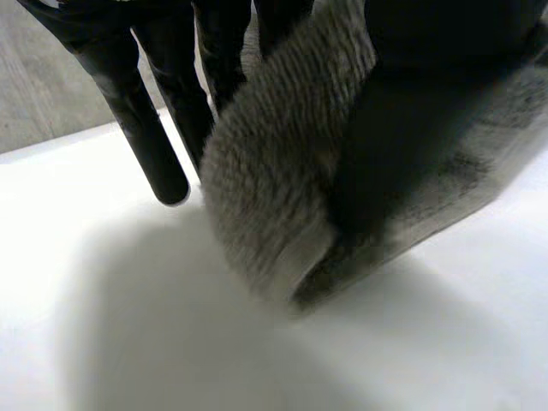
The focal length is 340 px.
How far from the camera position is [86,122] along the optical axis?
1.925 feet

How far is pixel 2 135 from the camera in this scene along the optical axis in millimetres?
516

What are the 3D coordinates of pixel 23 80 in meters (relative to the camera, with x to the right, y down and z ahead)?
(-0.391, -0.199, 0.519)

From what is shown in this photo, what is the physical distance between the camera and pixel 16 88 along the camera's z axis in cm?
51.6

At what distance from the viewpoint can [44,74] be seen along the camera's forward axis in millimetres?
534

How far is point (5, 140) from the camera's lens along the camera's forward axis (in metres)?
0.521

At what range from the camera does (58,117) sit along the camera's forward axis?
1.835 feet

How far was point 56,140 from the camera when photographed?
0.548m

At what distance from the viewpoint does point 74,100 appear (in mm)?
569

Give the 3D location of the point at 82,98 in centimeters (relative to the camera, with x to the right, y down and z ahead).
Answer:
(-33.2, -19.1, 57.6)

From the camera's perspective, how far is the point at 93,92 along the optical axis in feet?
1.919

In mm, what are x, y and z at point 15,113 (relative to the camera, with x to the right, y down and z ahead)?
(-406, -149, 522)
